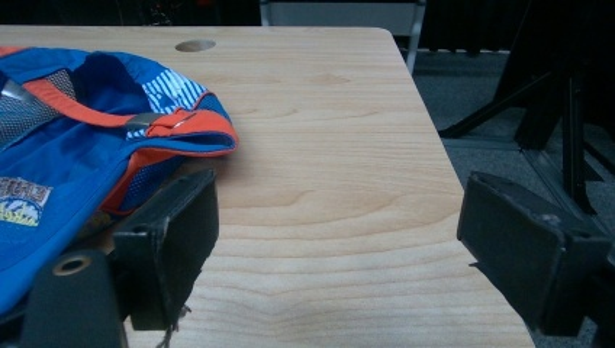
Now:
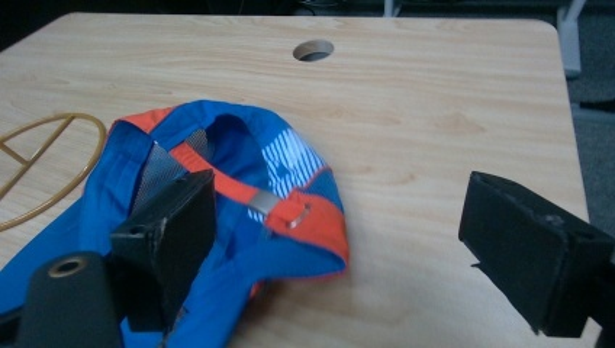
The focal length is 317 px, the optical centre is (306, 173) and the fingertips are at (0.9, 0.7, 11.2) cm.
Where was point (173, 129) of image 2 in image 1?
[29, 65]
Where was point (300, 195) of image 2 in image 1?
[185, 111]
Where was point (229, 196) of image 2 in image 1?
[104, 124]
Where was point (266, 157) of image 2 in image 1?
[147, 91]
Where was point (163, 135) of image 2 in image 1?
[15, 67]
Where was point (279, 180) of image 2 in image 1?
[162, 109]
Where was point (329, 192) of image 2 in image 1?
[215, 107]
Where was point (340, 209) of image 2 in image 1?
[227, 118]
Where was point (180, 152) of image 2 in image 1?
[38, 88]
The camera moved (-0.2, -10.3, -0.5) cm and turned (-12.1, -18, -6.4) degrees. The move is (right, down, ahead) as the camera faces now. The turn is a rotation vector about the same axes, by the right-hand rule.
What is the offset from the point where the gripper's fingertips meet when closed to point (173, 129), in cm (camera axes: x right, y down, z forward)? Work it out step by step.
In image 1: (29, 65)
Lens distortion: small
Without the rotation = (29, 65) rotated by (12.1, 18, 6.4) degrees = (168, -11)
Shift in y = -11 - 129 = -140 px
Pixels from centre = -11 - 173 = -184 px
Depth = (focal length · move down - pixels from centre · move ahead) / shift = (317 · (-10.3) - (-184) · (-0.5)) / (-140) = (-3265.1 - 92) / (-140) = -3357.1 / (-140) = 24.0 cm
Right of the camera = (x - centre x) · depth / focal length = (173 - 306) · 24.0 / 317 = -10.1 cm
Down from the camera = (y - centre y) · depth / focal length = (129 - 173) · 24.0 / 317 = -3.3 cm
Offset = (right, down, depth) - fingertips = (-10.1, -3.3, 24.0) - (0.9, 0.7, 11.2) = (-11.0, -4.0, 12.8) cm
Would closing now pinch that exact spot? no
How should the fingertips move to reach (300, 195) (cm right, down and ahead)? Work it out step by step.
In image 1: (185, 111)
Lens distortion: small
Without the rotation = (185, 111) rotated by (12.1, 18, 6.4) degrees = (297, 36)
Shift in y = 36 - 195 = -159 px
Pixels from centre = 36 - 173 = -137 px
Depth = (focal length · move down - pixels from centre · move ahead) / shift = (317 · (-10.3) - (-137) · (-0.5)) / (-159) = (-3265.1 - 68.5) / (-159) = -3333.6 / (-159) = 21.0 cm
Right of the camera = (x - centre x) · depth / focal length = (300 - 306) · 21.0 / 317 = -0.4 cm
Down from the camera = (y - centre y) · depth / focal length = (195 - 173) · 21.0 / 317 = 1.5 cm
Offset = (right, down, depth) - fingertips = (-0.4, 1.5, 21.0) - (0.9, 0.7, 11.2) = (-1.3, 0.8, 9.8) cm
Would closing now pinch that exact spot? no
